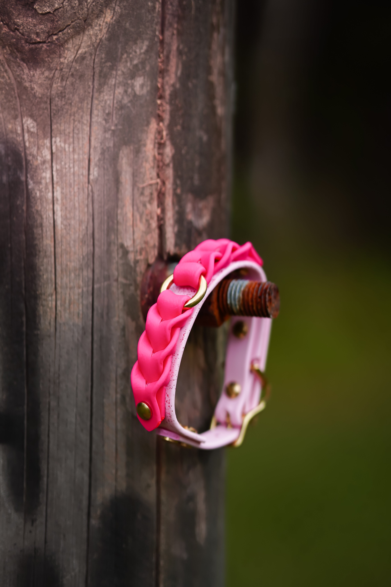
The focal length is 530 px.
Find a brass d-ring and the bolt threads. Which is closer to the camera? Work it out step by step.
Brass d-ring: at (194, 297), depth ≈ 23.2 cm
Bolt threads: at (240, 301), depth ≈ 25.5 cm
Depths: 23.2 < 25.5
Closer: brass d-ring
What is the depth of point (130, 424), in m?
0.268
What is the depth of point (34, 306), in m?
0.254
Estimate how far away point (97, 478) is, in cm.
26.4
